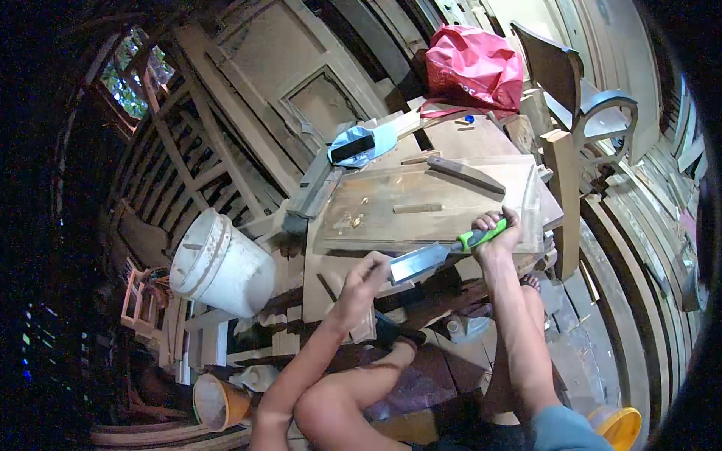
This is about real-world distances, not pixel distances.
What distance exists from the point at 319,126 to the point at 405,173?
58.4 centimetres

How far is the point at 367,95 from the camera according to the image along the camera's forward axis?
0.910m

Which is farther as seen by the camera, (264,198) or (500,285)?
(264,198)

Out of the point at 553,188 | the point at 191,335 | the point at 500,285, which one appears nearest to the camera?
the point at 500,285

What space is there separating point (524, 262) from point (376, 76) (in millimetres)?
1087

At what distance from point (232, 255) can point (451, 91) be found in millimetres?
884

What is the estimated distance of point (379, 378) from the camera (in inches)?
15.14

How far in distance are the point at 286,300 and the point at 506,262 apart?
0.643m

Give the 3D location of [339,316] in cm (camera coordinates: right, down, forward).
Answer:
(-3.1, 13.3, 32.4)

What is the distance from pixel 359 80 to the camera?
0.869m

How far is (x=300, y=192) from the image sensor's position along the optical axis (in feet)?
2.555

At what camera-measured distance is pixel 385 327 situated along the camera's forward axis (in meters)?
0.620

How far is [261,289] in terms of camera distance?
2.241 feet

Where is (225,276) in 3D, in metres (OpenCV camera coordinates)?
(-0.372, 0.137, 0.551)

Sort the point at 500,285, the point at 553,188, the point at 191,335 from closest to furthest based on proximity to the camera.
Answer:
the point at 500,285, the point at 553,188, the point at 191,335

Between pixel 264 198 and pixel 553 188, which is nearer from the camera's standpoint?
pixel 553 188

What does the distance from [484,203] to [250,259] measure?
0.655 metres

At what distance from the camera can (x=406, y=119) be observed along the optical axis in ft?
2.550

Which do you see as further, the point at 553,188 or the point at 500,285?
the point at 553,188

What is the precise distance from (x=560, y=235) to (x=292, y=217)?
1037 mm

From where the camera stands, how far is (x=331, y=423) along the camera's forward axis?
239 mm

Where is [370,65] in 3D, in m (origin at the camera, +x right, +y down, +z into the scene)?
(0.051, -0.836, 1.008)

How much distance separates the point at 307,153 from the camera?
98.6cm
